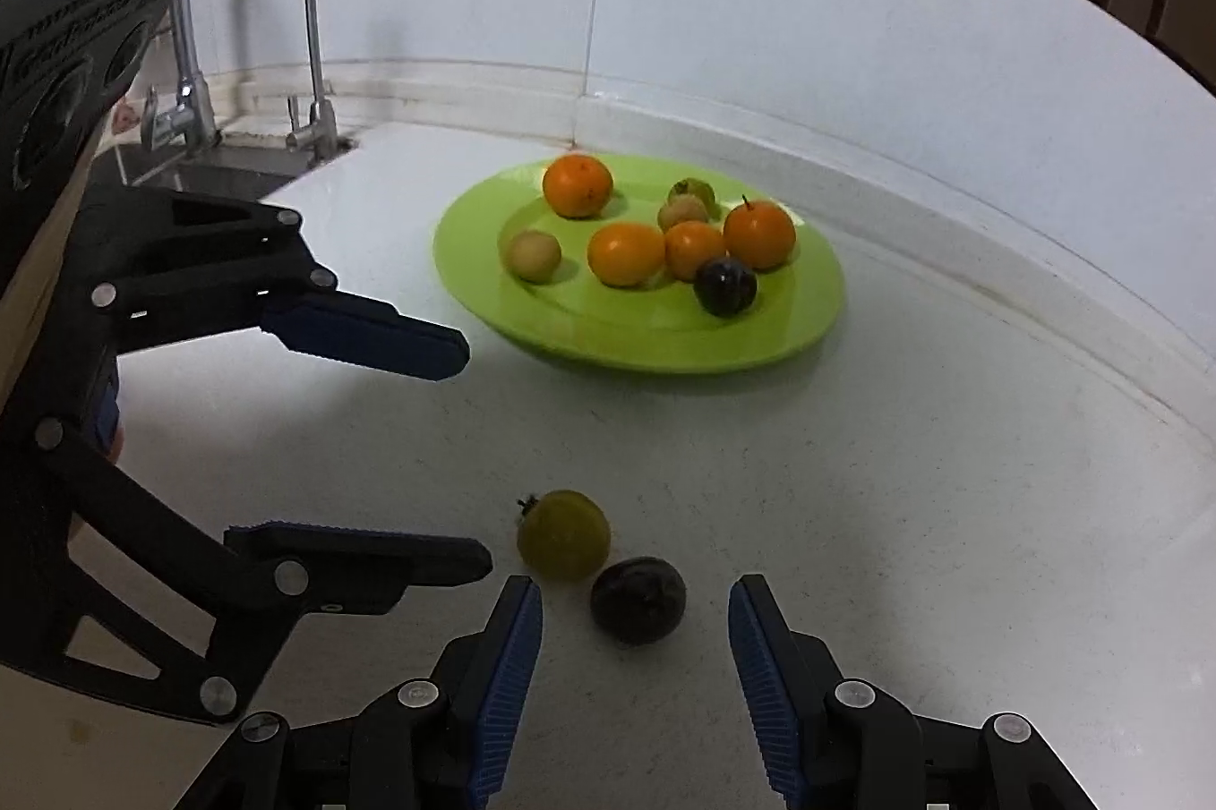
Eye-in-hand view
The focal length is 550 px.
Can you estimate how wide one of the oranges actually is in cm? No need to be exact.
Roughly 4 centimetres.
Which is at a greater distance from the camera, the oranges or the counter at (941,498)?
That would be the oranges.
